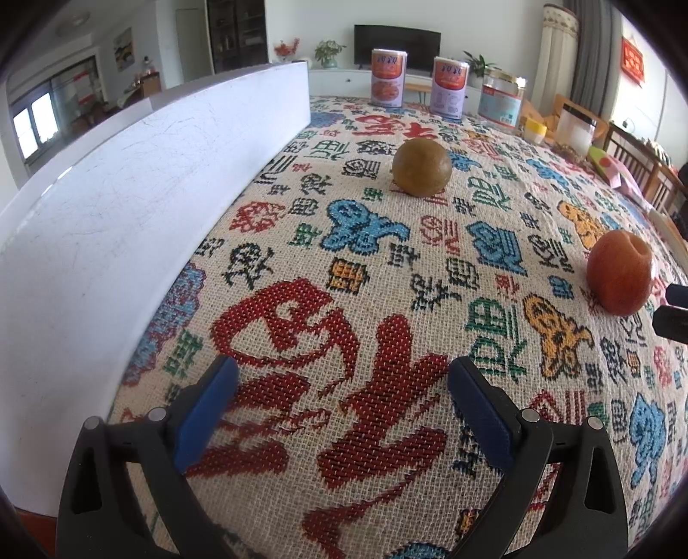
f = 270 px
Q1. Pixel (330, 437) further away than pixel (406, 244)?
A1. No

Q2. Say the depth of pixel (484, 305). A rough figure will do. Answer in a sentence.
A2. Looking through the camera, pixel (484, 305) is about 13 cm away.

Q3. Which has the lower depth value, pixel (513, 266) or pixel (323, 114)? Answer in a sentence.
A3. Measured from the camera, the closer of pixel (513, 266) and pixel (323, 114) is pixel (513, 266).

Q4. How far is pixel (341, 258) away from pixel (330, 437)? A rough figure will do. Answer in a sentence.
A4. The direct distance between pixel (341, 258) and pixel (330, 437) works out to 10 cm.

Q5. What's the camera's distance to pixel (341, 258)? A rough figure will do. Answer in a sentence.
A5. The depth at pixel (341, 258) is 16 cm.

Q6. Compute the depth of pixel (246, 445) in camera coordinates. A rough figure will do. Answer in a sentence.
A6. The estimated depth of pixel (246, 445) from the camera is 9 cm.

